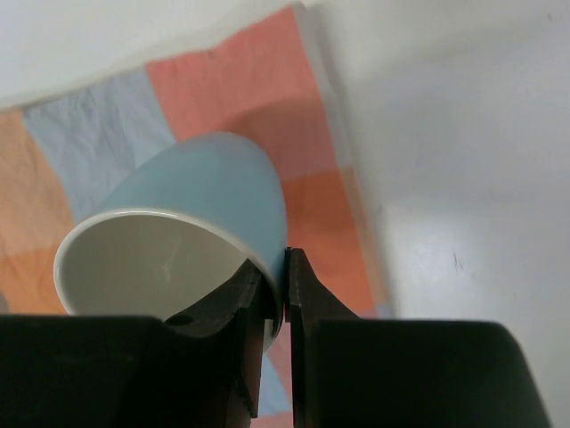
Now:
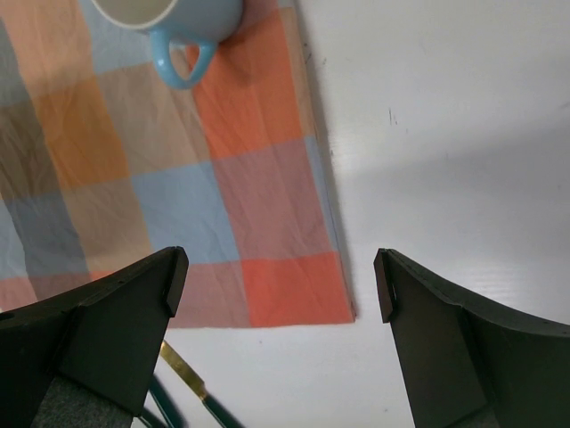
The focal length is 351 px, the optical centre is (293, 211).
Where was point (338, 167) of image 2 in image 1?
[401, 313]
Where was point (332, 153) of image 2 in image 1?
[394, 301]
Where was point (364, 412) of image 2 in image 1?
out of view
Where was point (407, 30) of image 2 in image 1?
[474, 178]
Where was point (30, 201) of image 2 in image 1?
out of view
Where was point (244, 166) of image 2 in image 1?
hidden
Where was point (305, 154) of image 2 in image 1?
[372, 315]
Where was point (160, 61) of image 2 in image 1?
hidden
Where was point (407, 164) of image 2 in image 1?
[474, 305]
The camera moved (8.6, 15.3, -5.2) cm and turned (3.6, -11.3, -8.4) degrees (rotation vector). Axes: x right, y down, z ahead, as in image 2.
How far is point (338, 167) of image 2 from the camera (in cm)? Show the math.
Match in image 1: (401, 313)
Lens distortion: small
Without the rotation = (401, 313) rotated by (-3.6, 11.3, 8.4) degrees = (466, 369)
Shift in y = 369 - 167 = 202 px
Pixels from centre = 369 - 211 = 158 px
Depth = (focal length * move down - pixels from centre * move ahead) / shift = (351 * 15.3 - 158 * (-5.2)) / 202 = (5370.3 - (-821.6)) / 202 = 6191.9 / 202 = 30.7 cm
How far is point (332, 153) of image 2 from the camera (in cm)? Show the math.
Match in image 1: (394, 301)
Lens distortion: small
Without the rotation = (394, 301) rotated by (-3.6, 11.3, 8.4) degrees = (459, 354)
Shift in y = 354 - 153 = 201 px
Pixels from centre = 354 - 211 = 143 px
Depth = (focal length * move down - pixels from centre * move ahead) / shift = (351 * 15.3 - 143 * (-5.2)) / 201 = (5370.3 - (-743.6)) / 201 = 6113.9 / 201 = 30.4 cm
